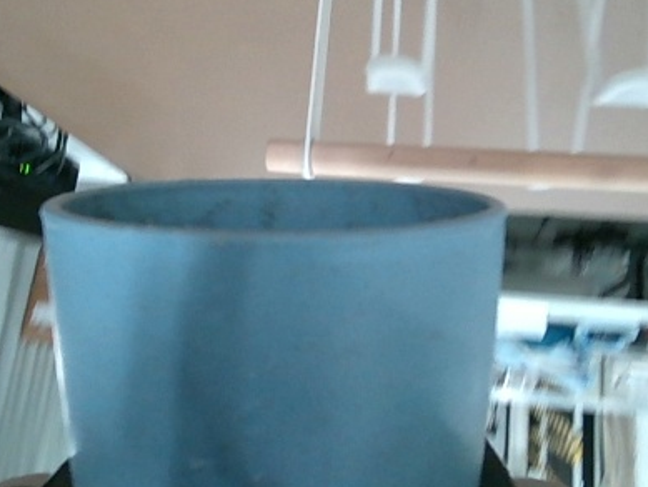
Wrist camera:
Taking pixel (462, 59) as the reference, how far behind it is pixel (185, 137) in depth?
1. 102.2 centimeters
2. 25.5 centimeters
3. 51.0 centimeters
2
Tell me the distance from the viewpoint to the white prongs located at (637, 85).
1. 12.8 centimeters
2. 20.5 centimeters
2
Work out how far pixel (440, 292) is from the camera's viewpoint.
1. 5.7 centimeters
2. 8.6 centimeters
2
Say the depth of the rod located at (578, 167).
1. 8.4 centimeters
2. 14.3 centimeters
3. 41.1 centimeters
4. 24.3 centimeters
4
